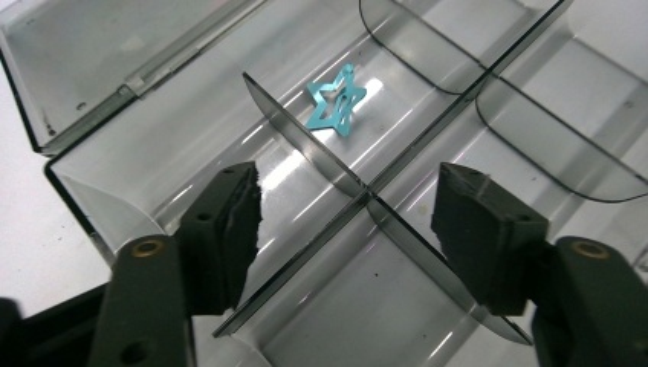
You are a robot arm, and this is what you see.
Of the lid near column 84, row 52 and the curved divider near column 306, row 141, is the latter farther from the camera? no
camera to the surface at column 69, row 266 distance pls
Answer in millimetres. 122 mm
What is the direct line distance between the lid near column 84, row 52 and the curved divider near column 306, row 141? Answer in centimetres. 12.1 cm
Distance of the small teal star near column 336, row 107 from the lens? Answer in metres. 0.133 m
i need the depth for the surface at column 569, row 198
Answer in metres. 0.120 m
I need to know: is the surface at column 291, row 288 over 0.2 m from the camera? no
